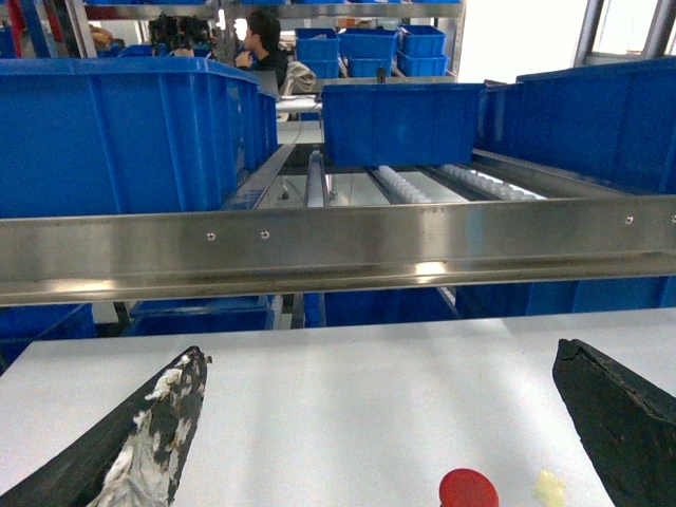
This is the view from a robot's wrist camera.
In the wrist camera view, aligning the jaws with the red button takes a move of 6.6 cm right and 20.1 cm down.
